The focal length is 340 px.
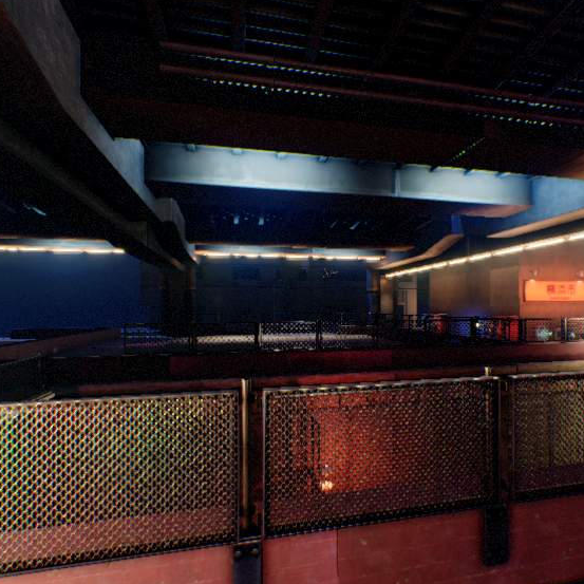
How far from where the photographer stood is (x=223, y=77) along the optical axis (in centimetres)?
829

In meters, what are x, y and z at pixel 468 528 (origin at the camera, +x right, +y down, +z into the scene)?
(1.72, 2.30, 3.11)

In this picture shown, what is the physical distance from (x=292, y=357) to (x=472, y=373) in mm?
8175

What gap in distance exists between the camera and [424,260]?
2839cm

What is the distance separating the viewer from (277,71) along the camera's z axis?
29.1ft

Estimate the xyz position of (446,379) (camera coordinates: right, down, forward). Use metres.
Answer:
(1.38, 0.78, 2.93)

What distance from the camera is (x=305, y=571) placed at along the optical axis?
2.85 m

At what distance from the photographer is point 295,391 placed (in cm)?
274

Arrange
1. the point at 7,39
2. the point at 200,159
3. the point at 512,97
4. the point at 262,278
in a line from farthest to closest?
the point at 262,278 > the point at 200,159 > the point at 512,97 > the point at 7,39

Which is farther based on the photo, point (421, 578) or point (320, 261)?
point (320, 261)

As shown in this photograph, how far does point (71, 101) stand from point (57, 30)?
122cm

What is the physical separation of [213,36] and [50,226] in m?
20.3

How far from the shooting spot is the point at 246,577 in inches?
106

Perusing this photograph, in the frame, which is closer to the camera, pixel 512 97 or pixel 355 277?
pixel 512 97

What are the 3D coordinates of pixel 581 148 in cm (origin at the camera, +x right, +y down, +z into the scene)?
(906, -449, 1035)

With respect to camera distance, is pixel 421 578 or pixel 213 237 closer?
pixel 421 578

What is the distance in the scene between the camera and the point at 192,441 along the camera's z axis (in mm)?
12805

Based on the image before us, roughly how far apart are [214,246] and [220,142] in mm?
20326

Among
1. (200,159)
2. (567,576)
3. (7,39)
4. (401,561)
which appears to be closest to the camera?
(401,561)

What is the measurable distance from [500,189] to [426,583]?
57.3 feet

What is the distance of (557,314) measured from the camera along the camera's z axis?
82.6 ft

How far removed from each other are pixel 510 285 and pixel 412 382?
2761 cm

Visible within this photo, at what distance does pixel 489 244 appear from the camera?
20.9m
